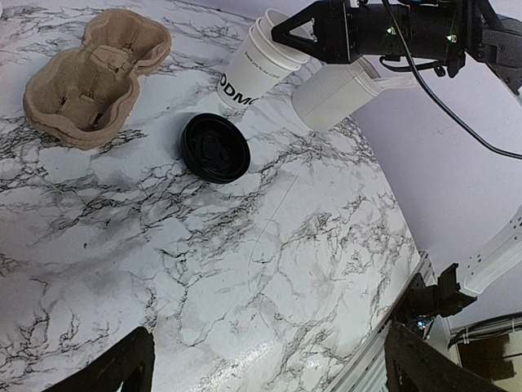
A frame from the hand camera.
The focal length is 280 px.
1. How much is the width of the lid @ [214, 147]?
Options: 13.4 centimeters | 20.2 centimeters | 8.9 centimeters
8.9 centimeters
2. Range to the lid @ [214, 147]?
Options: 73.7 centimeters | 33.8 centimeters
33.8 centimeters
